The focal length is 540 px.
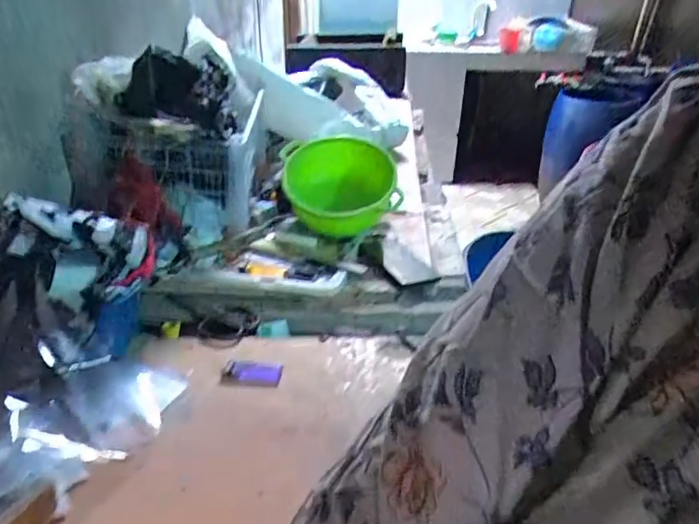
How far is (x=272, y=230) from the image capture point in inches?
40.00

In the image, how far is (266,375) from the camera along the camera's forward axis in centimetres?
71.6

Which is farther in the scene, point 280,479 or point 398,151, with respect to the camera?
point 398,151

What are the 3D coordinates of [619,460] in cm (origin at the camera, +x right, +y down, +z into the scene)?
(8.6, 6.4, 17.4)

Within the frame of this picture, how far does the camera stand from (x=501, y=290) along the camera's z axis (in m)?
0.227

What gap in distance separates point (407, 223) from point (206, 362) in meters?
0.507

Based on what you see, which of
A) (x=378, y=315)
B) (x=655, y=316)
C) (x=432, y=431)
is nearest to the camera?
(x=655, y=316)

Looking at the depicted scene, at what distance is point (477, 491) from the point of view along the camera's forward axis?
0.224 m

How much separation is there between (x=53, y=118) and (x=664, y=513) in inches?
37.09

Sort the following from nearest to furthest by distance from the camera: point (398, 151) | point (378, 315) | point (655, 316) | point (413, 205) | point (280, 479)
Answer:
1. point (655, 316)
2. point (280, 479)
3. point (378, 315)
4. point (398, 151)
5. point (413, 205)

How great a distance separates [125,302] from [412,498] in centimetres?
56.7

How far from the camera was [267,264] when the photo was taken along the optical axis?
0.907 metres

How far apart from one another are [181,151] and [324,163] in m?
0.303

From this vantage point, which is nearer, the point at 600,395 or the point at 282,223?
the point at 600,395

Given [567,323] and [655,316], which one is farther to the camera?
[567,323]

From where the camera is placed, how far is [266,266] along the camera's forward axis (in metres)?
0.900

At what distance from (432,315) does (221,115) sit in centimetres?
51.8

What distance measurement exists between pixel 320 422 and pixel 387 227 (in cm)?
48.1

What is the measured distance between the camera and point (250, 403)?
0.675 metres

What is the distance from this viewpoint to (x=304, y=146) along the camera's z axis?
40.65 inches

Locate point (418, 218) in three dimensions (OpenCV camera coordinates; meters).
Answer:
(0.143, -0.089, 1.118)

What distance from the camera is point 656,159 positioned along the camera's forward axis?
18.0 cm

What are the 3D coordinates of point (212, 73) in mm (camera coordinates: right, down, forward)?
(-256, -351, 1002)
